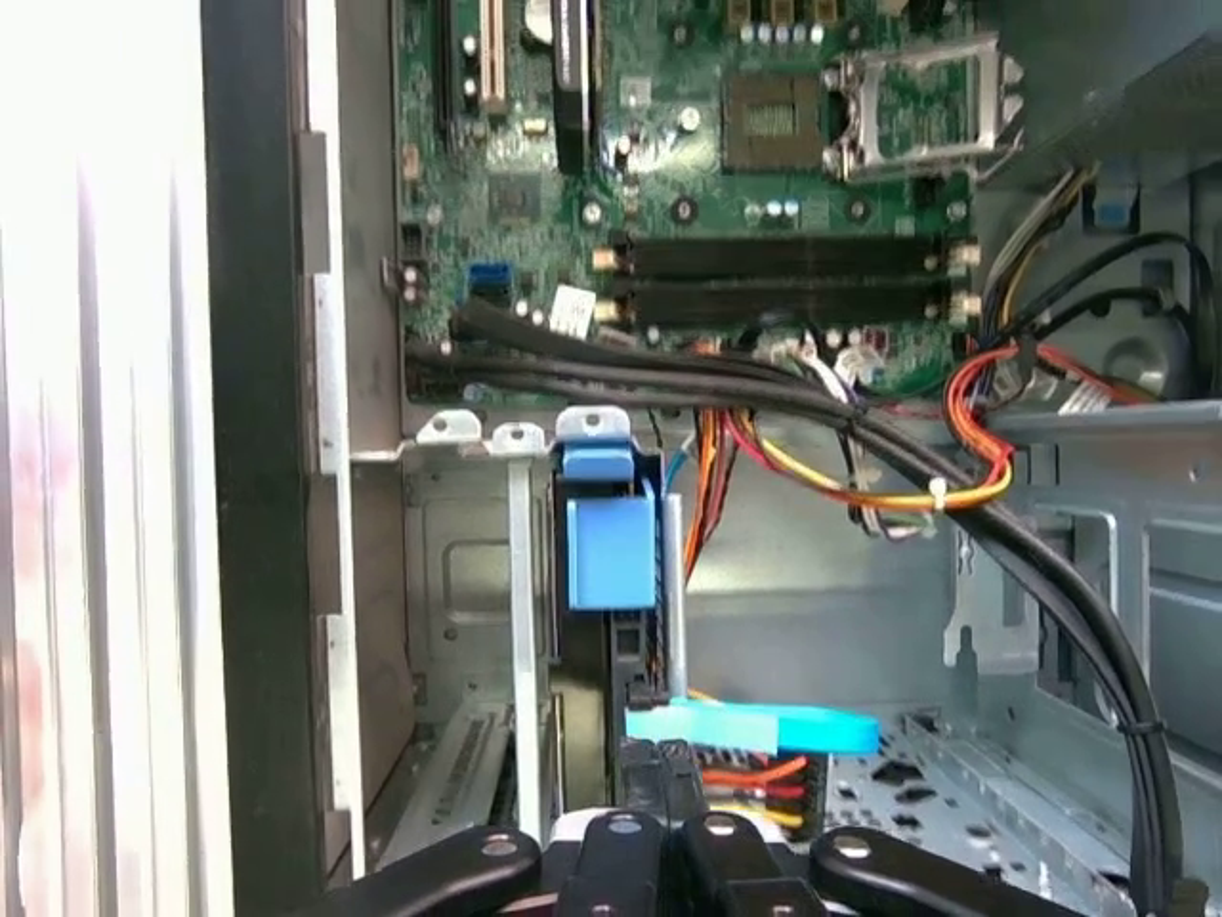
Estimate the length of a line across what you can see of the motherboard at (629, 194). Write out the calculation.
True span ≈ 24.5 cm
Edges: (400, 192), (971, 197)
Span in the image = √((971 - 400)² + (197 - 192)²) = 571 px
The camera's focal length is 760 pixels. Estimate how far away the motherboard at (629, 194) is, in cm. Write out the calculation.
Distance from the camera = focal length · true span / span in the image = 760 · 24.5 / 571 = 32.6 cm
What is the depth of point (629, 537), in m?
0.182
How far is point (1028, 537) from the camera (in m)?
0.235
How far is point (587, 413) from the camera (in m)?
0.182
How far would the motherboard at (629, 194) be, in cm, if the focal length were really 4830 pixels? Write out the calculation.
Distance from the camera = focal length · true span / span in the image = 4830 · 24.5 / 571 = 207.2 cm
